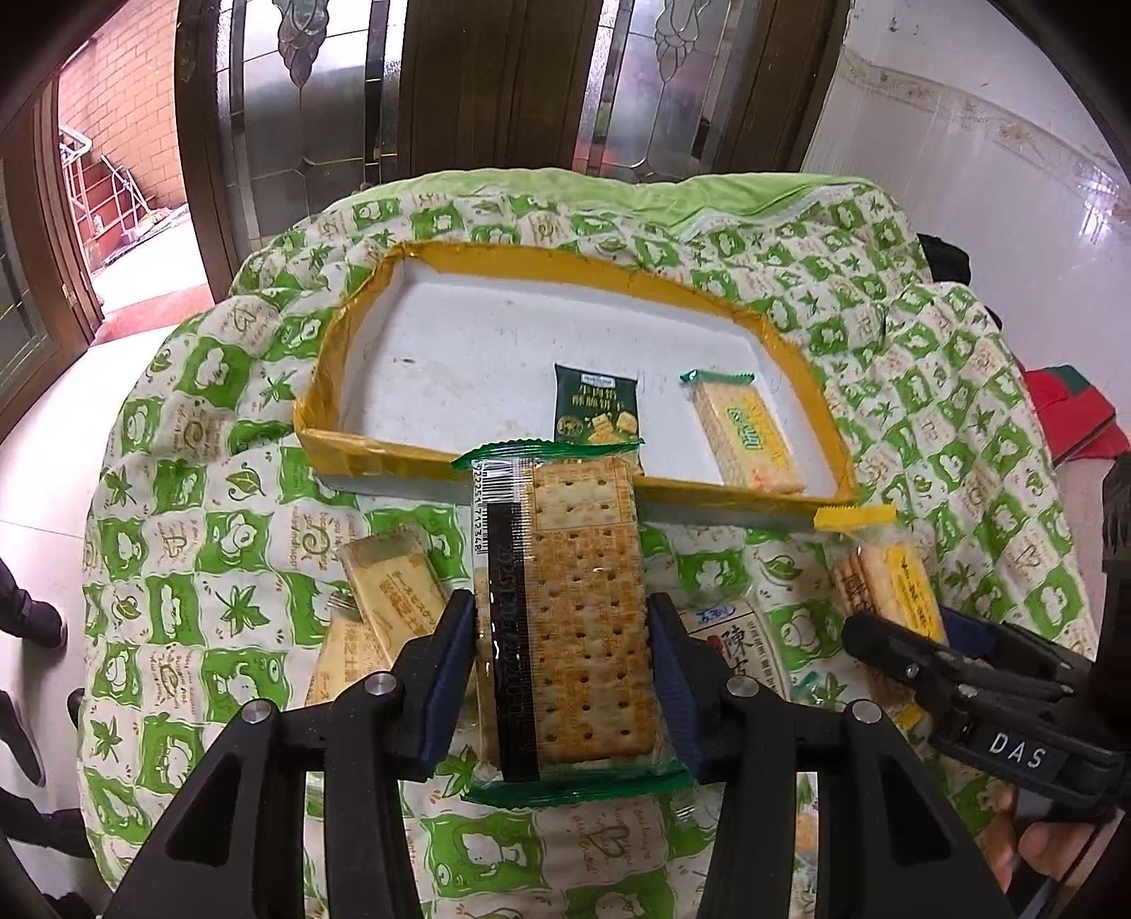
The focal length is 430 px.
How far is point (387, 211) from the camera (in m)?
0.31
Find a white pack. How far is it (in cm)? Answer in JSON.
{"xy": [750, 637], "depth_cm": 16.9}
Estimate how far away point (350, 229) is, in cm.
30.8
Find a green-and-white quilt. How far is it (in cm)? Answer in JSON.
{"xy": [213, 566], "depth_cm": 15.5}
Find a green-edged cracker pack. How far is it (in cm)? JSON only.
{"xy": [566, 609], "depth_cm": 10.9}
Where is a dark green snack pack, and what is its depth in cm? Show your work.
Location: (598, 411)
Edge pixels: (555, 405), (637, 405)
Apparent size = 637 - 555 = 82 px
True size ≈ 4.9 cm
Depth = focal length * true size / apparent size = 430 * 4.9 / 82 = 25.7 cm
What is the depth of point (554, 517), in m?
0.12
